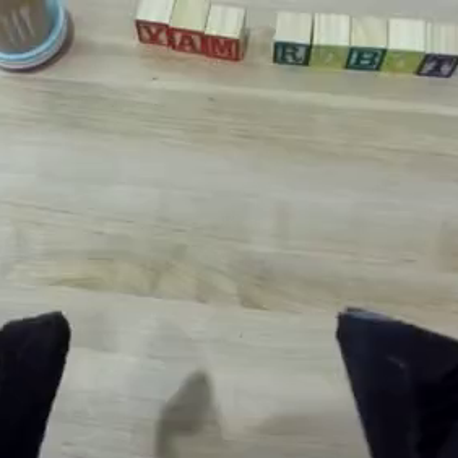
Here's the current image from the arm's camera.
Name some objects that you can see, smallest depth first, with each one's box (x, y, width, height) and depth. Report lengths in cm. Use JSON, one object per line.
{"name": "wooden letter block", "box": [382, 18, 45, 57], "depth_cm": 47.5}
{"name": "wooden letter block", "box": [346, 16, 42, 55], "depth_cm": 47.7}
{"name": "wooden letter block", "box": [310, 13, 41, 57], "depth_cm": 47.9}
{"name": "wooden letter block", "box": [273, 11, 40, 54], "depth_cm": 48.1}
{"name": "wooden letter block", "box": [205, 5, 43, 57], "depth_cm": 48.2}

